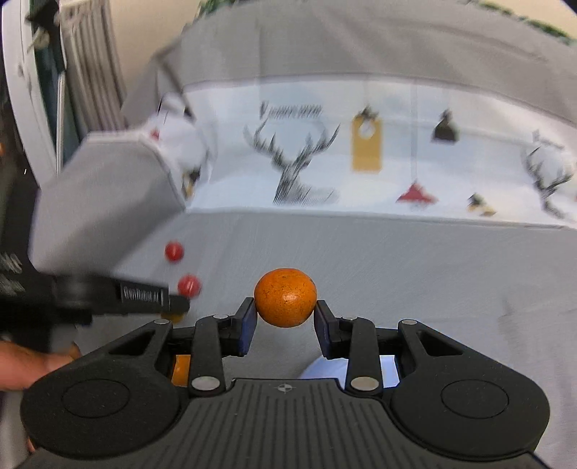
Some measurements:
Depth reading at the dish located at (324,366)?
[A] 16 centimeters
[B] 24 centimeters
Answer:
[B]
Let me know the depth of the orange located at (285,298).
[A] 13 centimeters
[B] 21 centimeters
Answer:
[A]
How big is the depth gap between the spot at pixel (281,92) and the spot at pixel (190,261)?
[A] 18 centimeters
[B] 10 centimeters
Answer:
[B]
